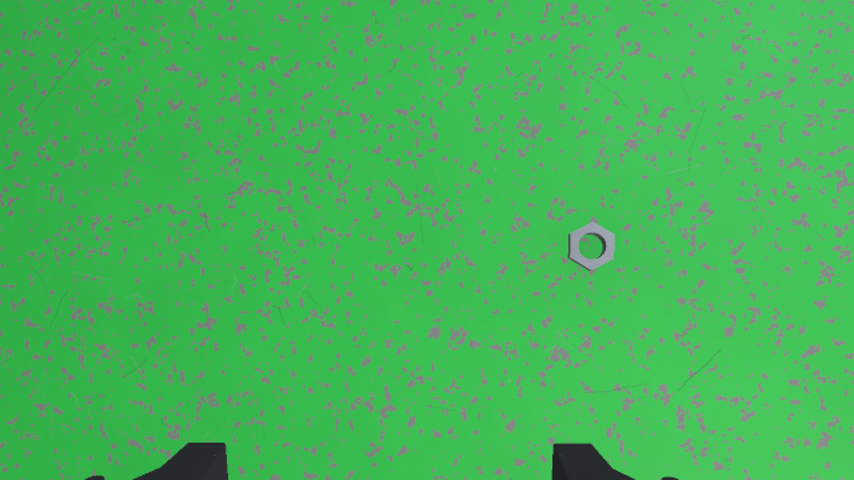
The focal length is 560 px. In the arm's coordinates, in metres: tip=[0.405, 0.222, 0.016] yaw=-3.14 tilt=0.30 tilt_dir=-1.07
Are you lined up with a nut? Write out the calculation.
Nut: at (602, 236)
Going straight down, the gripper lands at: (435, 404)
Gap right in the image ≈ 0.064 m
Gap up in the image ≈ 0.066 m
Image right, in the arm's axes = (cos(yaw), sin(yaw)) = (cos(-3.14), sin(-3.14)) = (-1.000, -0.002)
Image up, in the arm's axes = (-sin(yaw), cos(yaw)) = (0.002, -1.000)
Move = gap right × image right + gap up × image up = 0.064 × (-1.000, -0.002) + 0.066 × (0.002, -1.000) = (-0.064, -0.066) m
Target = tip + move = (0.405, 0.222) + (-0.064, -0.066) = (0.341, 0.156) m
Length of the move = √((-0.064)² + (-0.066)²) = 0.092 m
Lined up (within 0.02 m)? 0.092 ≥ 0.02, so no
